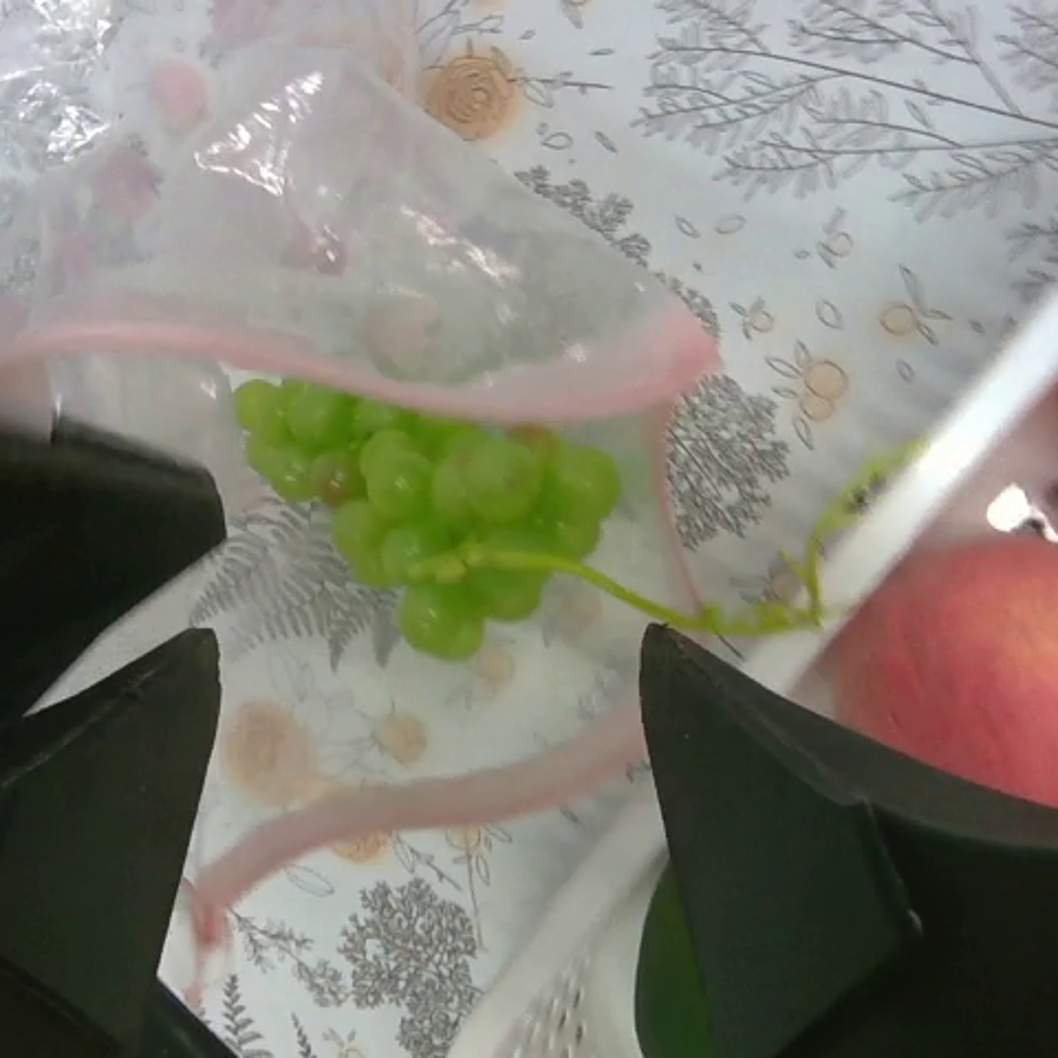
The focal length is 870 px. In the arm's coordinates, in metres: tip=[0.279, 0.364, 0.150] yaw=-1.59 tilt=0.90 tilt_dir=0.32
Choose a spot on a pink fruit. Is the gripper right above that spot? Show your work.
Pink fruit: pixel (988, 662)
Spot straight below the gripper: (596, 584)
Gap right in the picture: about 0.094 m
Gap up in the picture: about -0.006 m
Picture right, in the arm's axes = (cos(yaw), sin(yaw)) = (cos(-1.59), sin(-1.59)) = (-0.019, -1.000)
Picture up, in the arm's axes = (-sin(yaw), cos(yaw)) = (1.000, -0.019)
Move = gap right * picture right + gap up * picture up = 0.094 * (-0.019, -1.000) + (-0.006) * (1.000, -0.019) = (-0.008, -0.094) m
Goal = tip + move = (0.279, 0.364) + (-0.008, -0.094) = (0.271, 0.270) m
Distance to move = sqrt((-0.008)^2 + (-0.094)^2) = 0.094 m
Lined up (within 0.02 m)? 0.094 >= 0.02, so no
